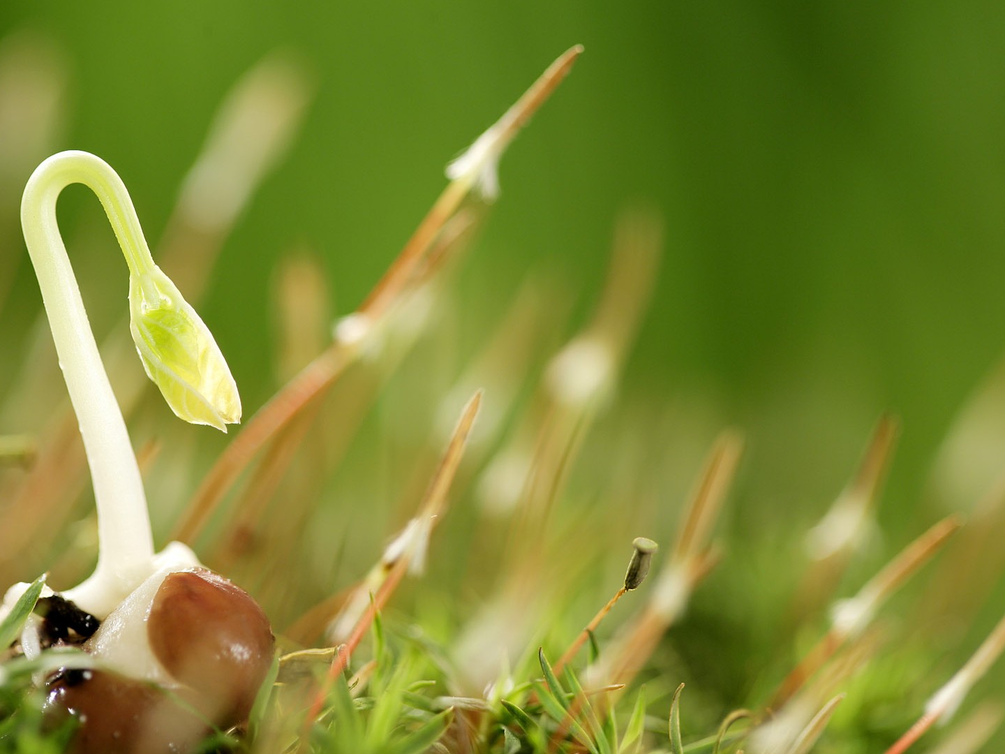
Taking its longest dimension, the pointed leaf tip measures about 11 millimetres.
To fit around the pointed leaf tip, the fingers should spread 5 millimetres.
